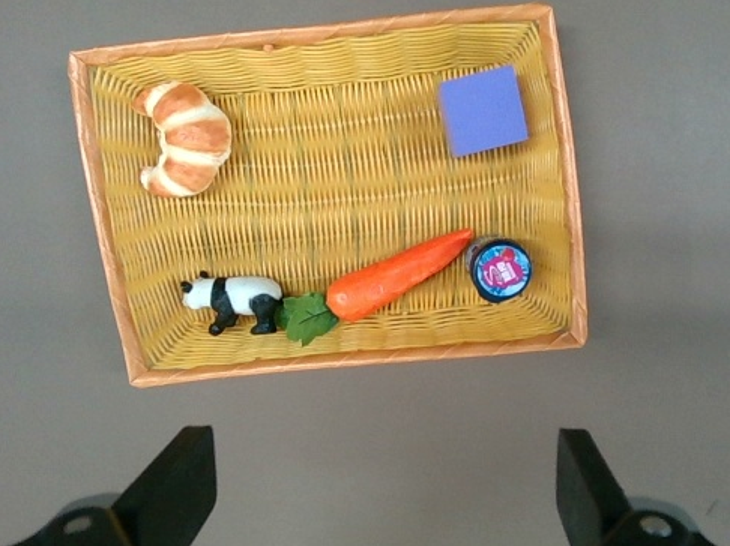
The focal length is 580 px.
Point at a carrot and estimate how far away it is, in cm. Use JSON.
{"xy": [376, 285], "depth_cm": 51.1}
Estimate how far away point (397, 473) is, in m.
0.563
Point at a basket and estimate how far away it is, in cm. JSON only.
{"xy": [338, 177], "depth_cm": 53.4}
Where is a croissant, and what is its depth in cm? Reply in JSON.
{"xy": [193, 125], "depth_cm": 48.2}
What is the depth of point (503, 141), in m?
0.468
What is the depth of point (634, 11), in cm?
52.0
